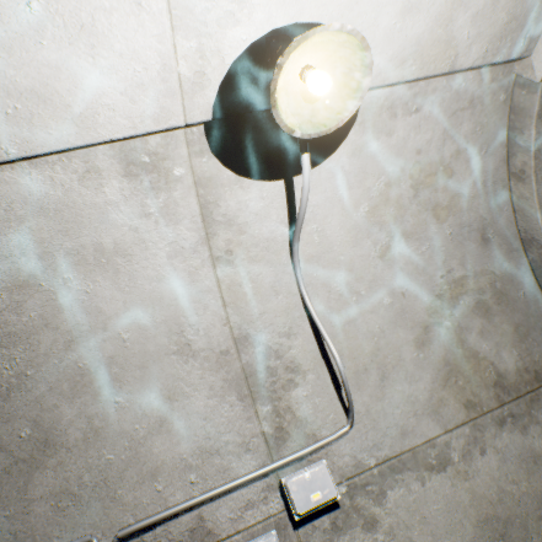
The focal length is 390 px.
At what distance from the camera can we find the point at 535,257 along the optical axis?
3258 millimetres

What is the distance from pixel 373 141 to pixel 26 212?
2.21 meters

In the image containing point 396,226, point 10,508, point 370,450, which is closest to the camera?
point 10,508

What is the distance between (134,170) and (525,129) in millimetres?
2839

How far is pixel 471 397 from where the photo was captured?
294cm

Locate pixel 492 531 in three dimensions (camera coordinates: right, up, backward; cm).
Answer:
(131, -153, -254)

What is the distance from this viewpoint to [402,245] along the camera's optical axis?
119 inches

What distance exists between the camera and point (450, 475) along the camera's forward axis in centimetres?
269

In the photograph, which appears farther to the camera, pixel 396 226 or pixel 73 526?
pixel 396 226

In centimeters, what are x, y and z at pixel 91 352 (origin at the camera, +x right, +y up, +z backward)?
(-110, -49, -240)

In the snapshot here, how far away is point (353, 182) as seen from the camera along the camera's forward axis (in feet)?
9.07

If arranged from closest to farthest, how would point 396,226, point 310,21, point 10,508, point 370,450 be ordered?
point 310,21 → point 10,508 → point 370,450 → point 396,226

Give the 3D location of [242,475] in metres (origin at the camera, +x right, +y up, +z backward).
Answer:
(-0.18, -1.23, -2.50)

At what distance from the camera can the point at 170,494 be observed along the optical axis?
2.42m

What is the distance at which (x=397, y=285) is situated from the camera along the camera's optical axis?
3011 millimetres

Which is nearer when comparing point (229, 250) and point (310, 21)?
point (310, 21)

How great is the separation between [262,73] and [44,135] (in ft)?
3.72

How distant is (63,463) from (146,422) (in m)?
0.51

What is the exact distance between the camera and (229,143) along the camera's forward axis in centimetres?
231

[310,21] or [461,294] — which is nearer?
[310,21]

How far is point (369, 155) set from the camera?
8.96 ft

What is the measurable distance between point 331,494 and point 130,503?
117 cm

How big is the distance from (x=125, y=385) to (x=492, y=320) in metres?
2.72
